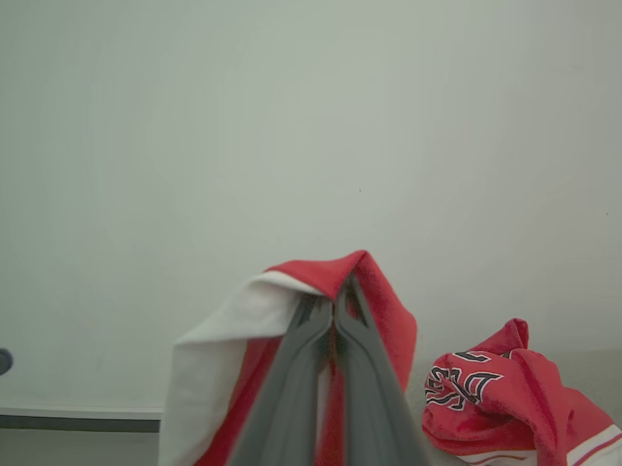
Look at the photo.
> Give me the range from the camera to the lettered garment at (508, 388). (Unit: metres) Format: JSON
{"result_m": 0.252}
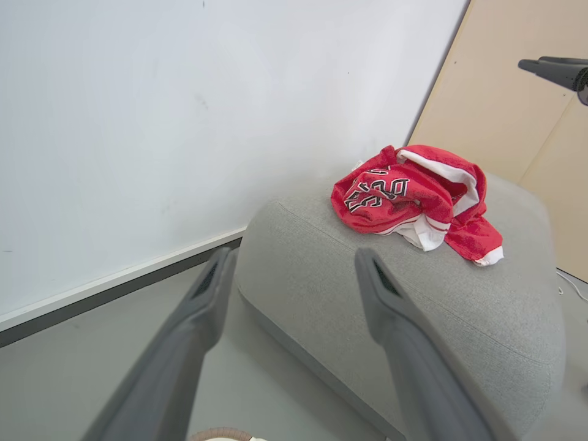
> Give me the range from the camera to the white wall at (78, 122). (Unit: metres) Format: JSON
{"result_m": 0.453}
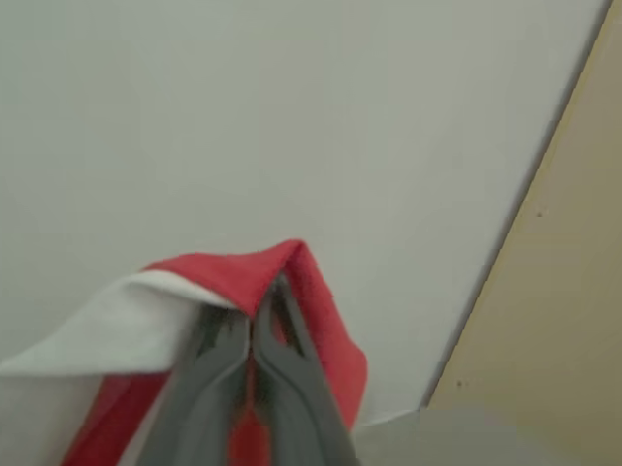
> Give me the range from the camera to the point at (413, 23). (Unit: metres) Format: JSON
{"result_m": 0.686}
